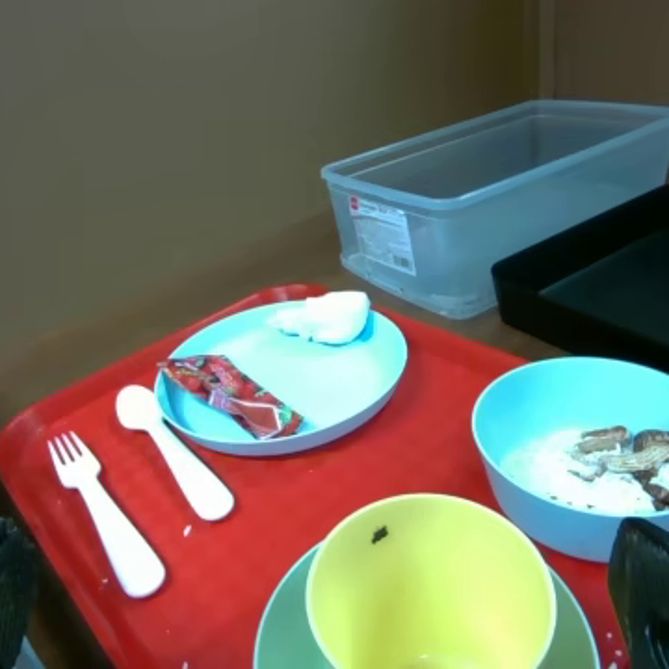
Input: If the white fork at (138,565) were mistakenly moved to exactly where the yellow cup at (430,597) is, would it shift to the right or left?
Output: right
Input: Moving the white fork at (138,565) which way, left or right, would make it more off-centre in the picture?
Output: left
